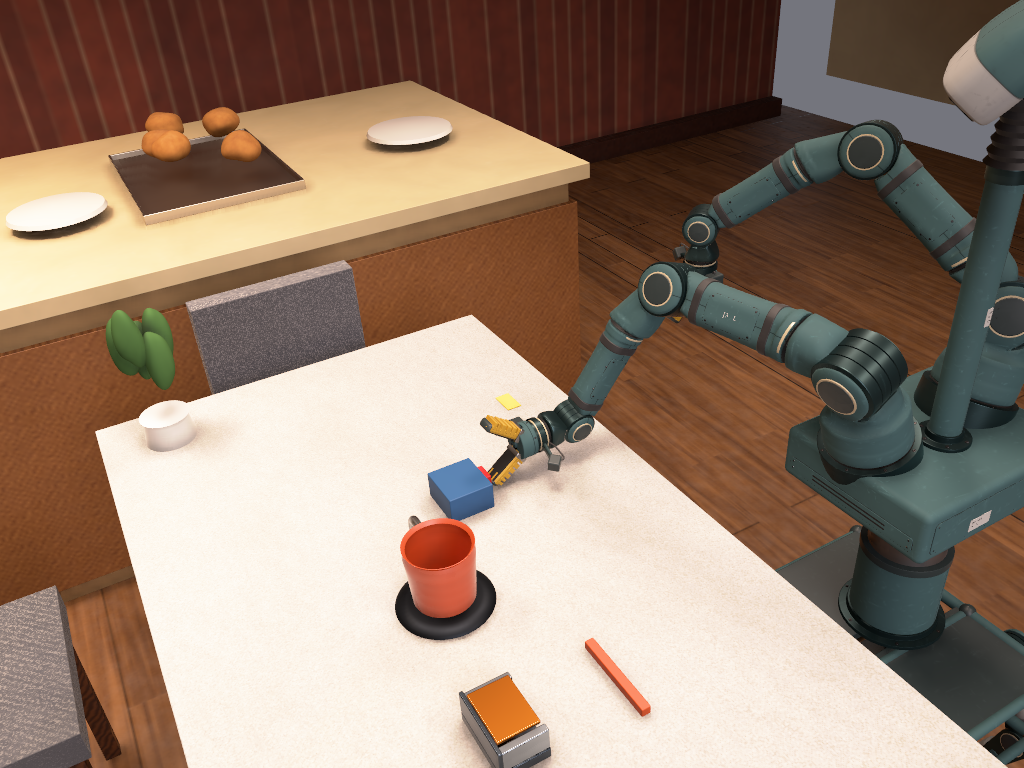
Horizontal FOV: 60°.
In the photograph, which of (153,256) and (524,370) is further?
(153,256)

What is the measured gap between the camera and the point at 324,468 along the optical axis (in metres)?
1.818

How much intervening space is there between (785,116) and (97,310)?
17.201 feet

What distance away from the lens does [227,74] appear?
4447 mm

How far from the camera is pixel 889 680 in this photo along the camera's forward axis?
1299mm

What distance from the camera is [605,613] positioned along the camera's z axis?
4.729 ft

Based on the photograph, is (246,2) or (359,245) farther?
(246,2)

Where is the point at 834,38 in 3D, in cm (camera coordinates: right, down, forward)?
(252.4, -270.4, 694.0)

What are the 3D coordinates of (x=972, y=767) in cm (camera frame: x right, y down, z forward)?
(61.0, 50.8, 117.6)

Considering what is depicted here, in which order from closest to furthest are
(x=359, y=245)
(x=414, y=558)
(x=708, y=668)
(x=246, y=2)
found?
(x=708, y=668), (x=414, y=558), (x=359, y=245), (x=246, y=2)

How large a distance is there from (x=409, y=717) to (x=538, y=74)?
464.5 cm

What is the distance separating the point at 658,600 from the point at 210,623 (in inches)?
29.29

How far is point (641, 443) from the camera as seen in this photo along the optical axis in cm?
310.8

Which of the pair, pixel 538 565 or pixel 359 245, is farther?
pixel 359 245

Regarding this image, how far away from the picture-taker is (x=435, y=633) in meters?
1.414

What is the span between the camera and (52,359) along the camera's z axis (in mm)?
2269

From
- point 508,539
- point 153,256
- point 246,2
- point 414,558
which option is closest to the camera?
point 414,558

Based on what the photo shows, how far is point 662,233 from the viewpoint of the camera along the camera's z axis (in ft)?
15.237

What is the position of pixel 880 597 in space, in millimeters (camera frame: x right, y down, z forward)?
(689, 399, 1659)

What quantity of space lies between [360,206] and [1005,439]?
1775 millimetres

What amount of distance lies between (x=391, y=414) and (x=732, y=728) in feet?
3.332

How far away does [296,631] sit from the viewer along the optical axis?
144.9 centimetres

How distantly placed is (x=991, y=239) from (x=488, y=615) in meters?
0.955
